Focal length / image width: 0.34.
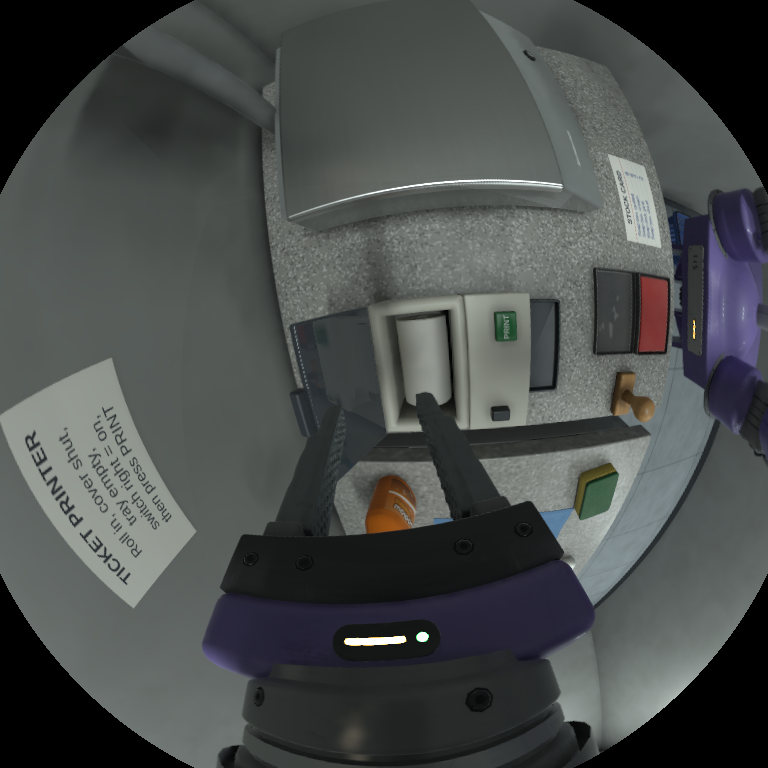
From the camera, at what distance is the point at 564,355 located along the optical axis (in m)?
0.26

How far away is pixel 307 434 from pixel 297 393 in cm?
3.2

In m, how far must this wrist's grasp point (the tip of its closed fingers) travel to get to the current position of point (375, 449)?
0.25

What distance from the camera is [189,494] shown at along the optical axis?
0.539ft

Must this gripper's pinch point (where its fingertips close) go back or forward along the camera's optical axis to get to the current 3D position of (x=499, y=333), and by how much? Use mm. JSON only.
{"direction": "forward", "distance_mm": 34}

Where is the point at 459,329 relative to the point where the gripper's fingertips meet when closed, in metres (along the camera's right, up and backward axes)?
(0.067, 0.064, -0.045)

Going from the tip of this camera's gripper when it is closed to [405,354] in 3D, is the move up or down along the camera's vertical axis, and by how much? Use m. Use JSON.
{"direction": "up", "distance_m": 0.046}

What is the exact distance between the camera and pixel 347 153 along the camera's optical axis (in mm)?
145

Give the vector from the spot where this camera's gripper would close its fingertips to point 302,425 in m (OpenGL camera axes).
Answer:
(-0.056, -0.012, -0.010)

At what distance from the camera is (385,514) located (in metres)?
0.30

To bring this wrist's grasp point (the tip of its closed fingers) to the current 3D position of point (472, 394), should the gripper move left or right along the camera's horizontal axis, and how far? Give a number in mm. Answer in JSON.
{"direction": "right", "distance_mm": 85}

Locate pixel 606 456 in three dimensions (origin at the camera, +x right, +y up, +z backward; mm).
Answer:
(357, -116, -294)

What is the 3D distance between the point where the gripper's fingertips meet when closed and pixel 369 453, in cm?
24.8

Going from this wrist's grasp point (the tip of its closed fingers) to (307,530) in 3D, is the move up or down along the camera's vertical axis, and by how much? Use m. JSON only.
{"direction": "down", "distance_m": 0.029}

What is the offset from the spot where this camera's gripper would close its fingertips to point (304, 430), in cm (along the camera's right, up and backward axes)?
(-5.5, -1.6, -1.1)

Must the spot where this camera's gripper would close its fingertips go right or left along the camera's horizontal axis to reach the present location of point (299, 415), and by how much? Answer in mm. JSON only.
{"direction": "left", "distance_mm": 57}

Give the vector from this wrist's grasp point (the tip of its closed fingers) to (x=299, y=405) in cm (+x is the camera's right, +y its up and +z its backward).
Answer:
(-5.6, 0.3, -0.3)

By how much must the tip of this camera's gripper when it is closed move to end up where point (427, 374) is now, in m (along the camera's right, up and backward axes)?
(0.044, 0.027, -0.079)
